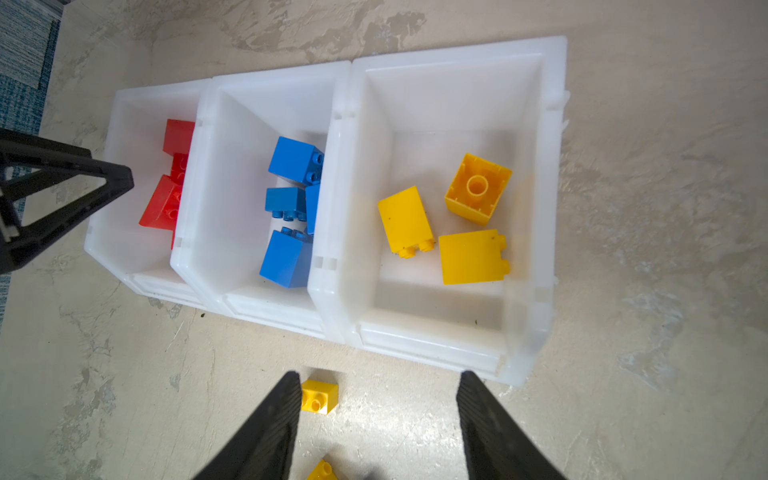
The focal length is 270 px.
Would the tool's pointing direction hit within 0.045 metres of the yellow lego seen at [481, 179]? no
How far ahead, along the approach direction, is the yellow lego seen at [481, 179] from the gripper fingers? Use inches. Still 4.4 inches.
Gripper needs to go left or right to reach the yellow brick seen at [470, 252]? Right, I think.
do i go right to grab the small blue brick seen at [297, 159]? no
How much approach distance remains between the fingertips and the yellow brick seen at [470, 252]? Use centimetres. The yellow brick seen at [470, 252]: 9.6 centimetres.
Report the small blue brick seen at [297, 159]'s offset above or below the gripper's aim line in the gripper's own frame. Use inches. The gripper should go 1.5 inches up.
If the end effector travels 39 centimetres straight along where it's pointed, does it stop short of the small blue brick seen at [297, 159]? no
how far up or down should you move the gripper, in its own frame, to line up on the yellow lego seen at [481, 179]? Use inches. The gripper should go 1.5 inches up.
